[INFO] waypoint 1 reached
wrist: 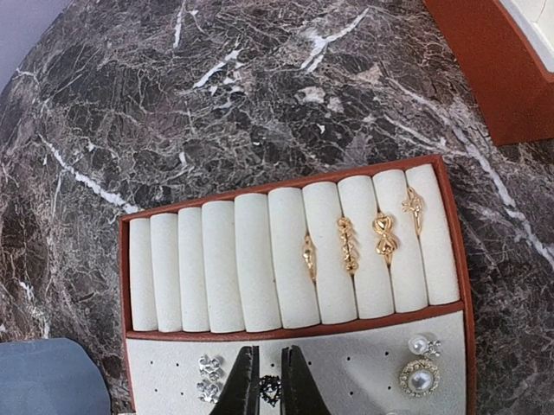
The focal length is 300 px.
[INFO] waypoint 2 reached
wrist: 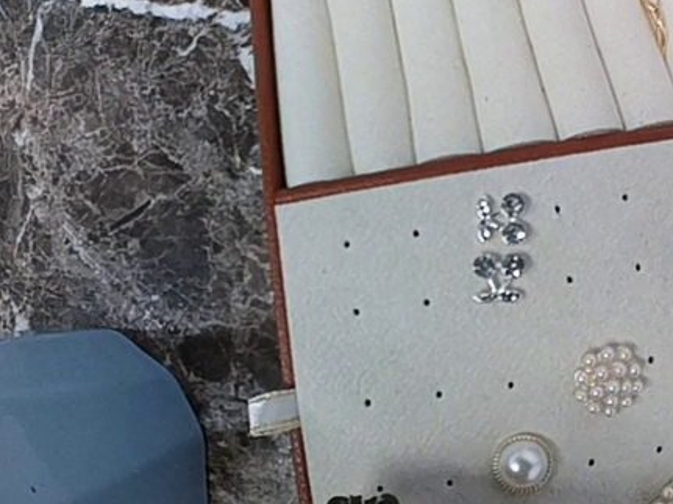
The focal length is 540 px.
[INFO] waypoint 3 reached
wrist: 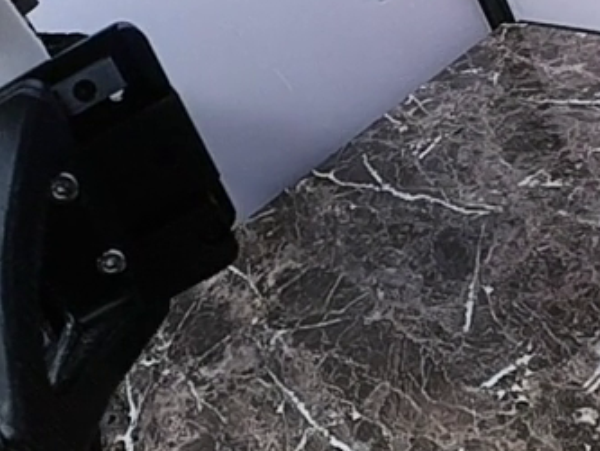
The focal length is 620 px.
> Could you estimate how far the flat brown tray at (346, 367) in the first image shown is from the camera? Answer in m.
The depth is 0.096 meters.
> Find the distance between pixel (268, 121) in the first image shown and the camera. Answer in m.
About 0.158 meters from the camera.
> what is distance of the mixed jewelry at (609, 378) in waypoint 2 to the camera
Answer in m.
Roughly 0.091 meters from the viewpoint.
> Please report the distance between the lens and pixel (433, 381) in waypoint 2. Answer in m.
0.102 meters or so.
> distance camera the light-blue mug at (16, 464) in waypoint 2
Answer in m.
It's 0.084 meters away.
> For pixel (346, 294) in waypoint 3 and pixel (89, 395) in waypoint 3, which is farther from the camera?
Pixel (346, 294) in waypoint 3 is further.
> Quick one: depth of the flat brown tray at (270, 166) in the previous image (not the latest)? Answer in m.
Roughly 0.119 meters.
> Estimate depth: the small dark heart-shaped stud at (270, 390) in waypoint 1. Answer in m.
It's about 0.084 meters away.
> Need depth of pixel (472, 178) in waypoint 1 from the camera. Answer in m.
Roughly 0.120 meters from the viewpoint.
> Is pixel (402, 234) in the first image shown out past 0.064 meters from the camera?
Yes.
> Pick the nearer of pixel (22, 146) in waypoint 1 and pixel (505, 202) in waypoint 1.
Pixel (505, 202) in waypoint 1, I think.
